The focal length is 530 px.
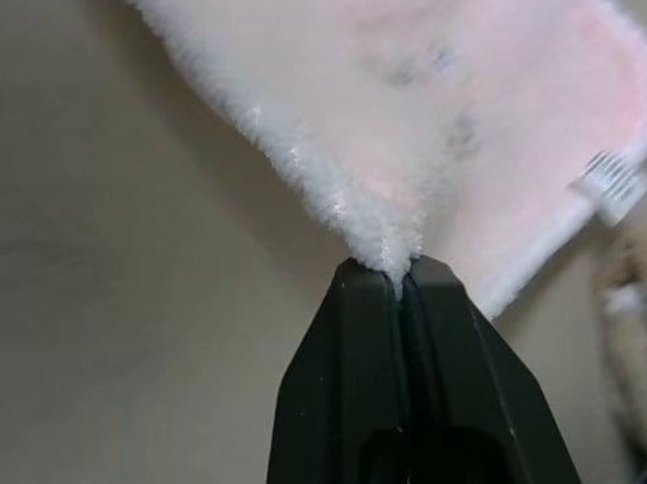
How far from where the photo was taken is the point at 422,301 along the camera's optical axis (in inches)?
2.94

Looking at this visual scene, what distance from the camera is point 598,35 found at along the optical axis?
0.646 feet

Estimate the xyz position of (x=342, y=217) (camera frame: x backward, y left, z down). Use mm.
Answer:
(-90, -3, -4)

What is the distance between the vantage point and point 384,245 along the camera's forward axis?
0.280ft

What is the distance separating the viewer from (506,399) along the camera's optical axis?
0.063 metres

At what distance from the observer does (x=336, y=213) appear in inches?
3.59

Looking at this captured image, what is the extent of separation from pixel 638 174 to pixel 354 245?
0.148m

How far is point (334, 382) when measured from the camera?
6.6 cm

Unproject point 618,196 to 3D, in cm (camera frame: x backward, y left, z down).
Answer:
(-17.9, -10.2, -1.6)

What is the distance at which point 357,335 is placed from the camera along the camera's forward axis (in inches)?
2.72

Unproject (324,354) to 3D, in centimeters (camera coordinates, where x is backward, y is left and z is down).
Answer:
(-7.1, 0.0, 1.5)

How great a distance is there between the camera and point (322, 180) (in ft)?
0.308

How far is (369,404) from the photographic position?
61mm
